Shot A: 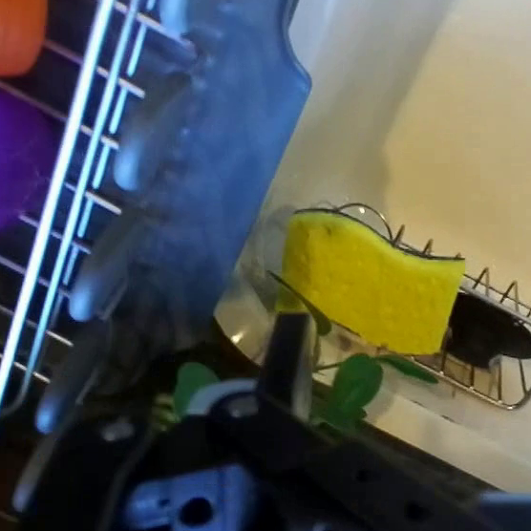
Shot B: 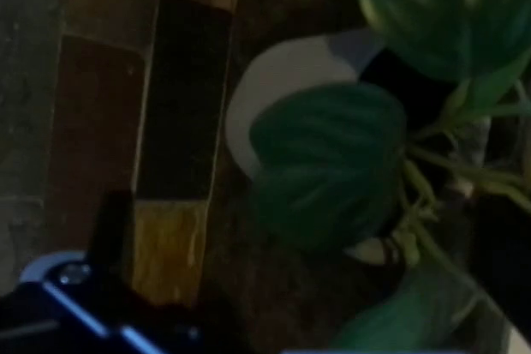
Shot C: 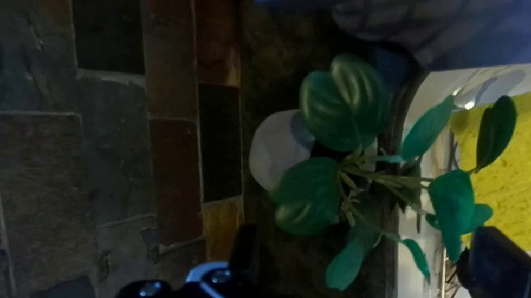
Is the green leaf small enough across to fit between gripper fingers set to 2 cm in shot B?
no

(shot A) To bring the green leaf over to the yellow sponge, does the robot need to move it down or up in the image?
up

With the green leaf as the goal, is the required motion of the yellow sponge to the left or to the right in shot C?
left

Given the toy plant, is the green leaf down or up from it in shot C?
up

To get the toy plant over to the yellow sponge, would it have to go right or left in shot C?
right

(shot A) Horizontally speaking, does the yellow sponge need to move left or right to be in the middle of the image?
left

